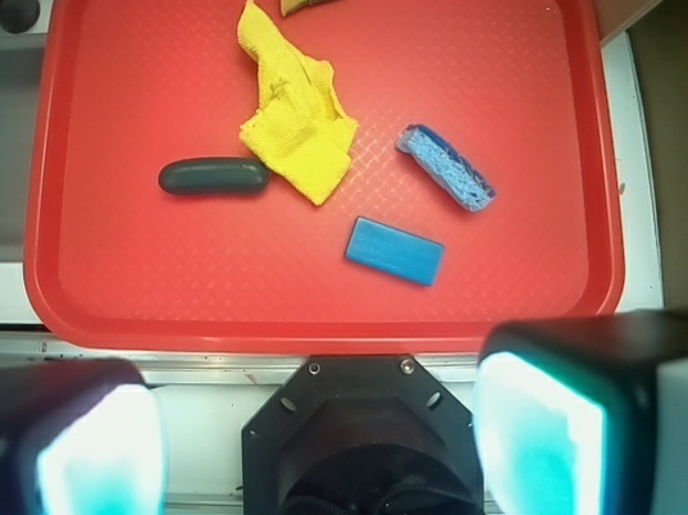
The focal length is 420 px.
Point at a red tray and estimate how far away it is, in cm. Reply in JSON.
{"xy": [163, 285], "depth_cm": 28.5}
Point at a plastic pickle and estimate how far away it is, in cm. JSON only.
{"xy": [215, 176], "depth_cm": 27.7}
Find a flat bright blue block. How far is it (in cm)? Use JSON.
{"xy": [395, 250], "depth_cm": 28.1}
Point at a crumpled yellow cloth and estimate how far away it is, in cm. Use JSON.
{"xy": [294, 114], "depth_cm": 25.5}
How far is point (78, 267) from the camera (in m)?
0.284
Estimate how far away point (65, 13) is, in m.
0.295
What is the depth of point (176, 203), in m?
0.291
